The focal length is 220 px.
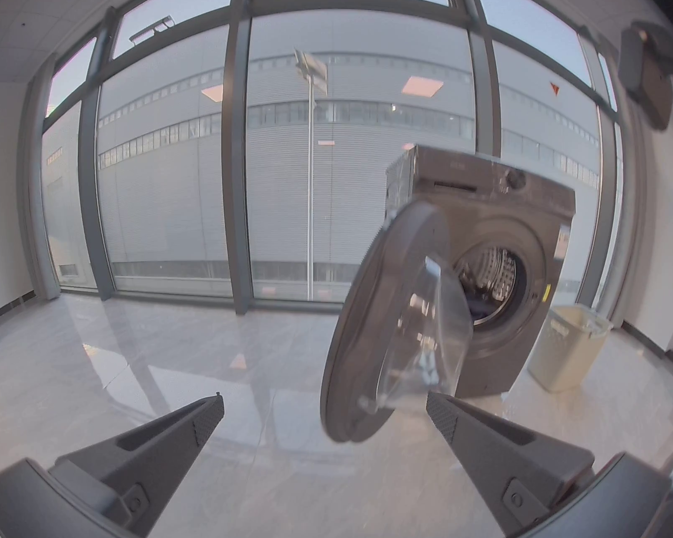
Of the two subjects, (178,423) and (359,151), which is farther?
(359,151)

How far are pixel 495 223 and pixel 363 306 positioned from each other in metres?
0.53

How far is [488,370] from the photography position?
0.66 m

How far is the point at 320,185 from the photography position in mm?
1211

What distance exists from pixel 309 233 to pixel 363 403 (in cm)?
114.7

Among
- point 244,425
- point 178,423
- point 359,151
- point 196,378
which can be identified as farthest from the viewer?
point 359,151

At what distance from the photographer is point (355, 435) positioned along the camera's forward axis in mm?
252

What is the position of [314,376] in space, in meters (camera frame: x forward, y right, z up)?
(0.840, -0.090, -0.450)

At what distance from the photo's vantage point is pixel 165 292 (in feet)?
4.64

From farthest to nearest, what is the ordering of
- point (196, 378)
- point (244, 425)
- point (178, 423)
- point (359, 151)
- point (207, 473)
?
point (359, 151)
point (196, 378)
point (244, 425)
point (207, 473)
point (178, 423)

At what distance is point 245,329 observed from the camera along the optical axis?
114.6cm

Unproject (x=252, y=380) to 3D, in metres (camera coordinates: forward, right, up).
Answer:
(0.784, -0.346, -0.458)

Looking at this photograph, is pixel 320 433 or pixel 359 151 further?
pixel 359 151

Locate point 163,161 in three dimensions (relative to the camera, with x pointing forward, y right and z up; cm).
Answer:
(110.8, -112.5, 74.9)

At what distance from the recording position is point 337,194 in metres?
1.23

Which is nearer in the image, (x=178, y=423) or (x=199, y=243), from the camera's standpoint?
(x=178, y=423)

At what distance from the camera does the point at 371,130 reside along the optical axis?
1114 mm

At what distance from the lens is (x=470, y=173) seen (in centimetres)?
47.6

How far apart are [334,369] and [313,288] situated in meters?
1.22

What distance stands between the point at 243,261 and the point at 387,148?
108.0cm

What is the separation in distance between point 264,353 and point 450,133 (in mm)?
1604

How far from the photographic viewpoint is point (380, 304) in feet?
0.73

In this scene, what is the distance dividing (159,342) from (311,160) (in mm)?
1336
